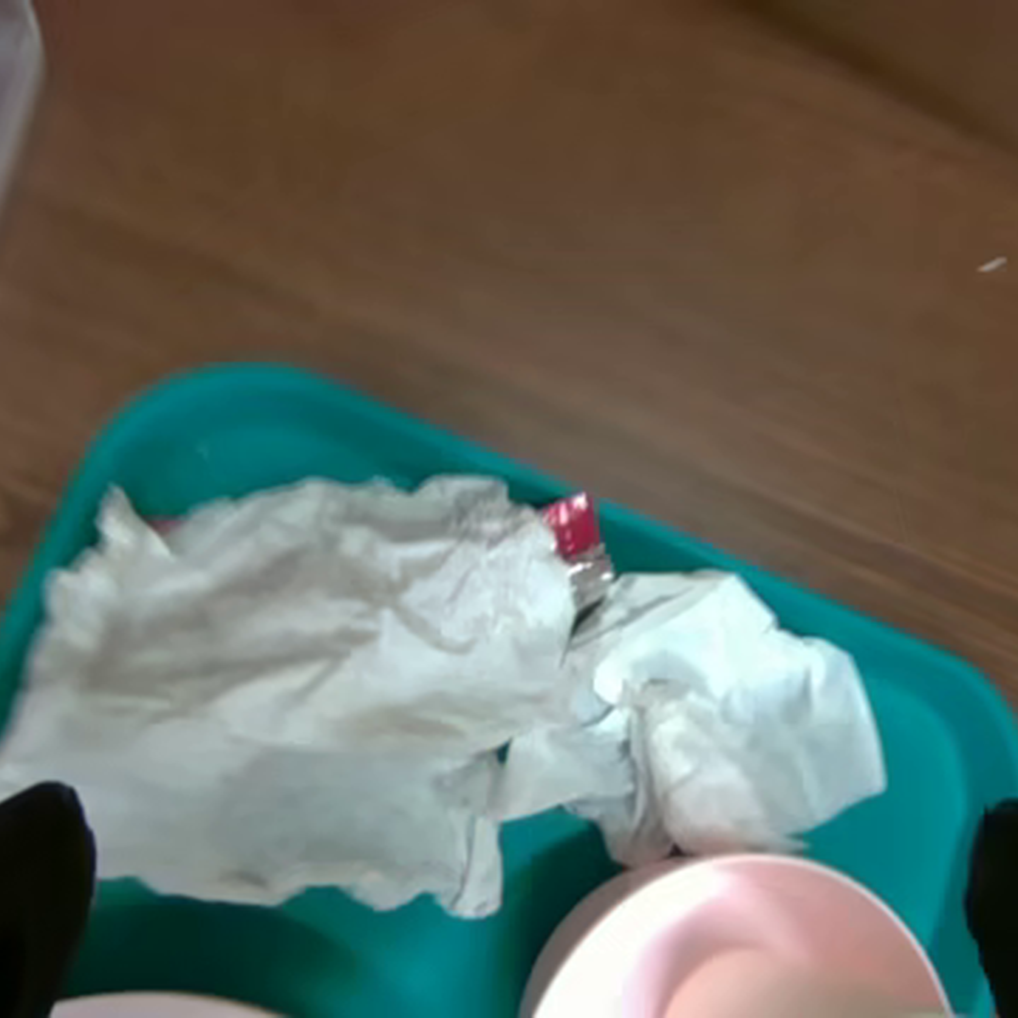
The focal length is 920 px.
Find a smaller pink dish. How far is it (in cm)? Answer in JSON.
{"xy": [762, 931], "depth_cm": 25.5}
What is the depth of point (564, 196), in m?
0.304
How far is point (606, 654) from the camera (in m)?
0.255
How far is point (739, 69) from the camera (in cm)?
32.4
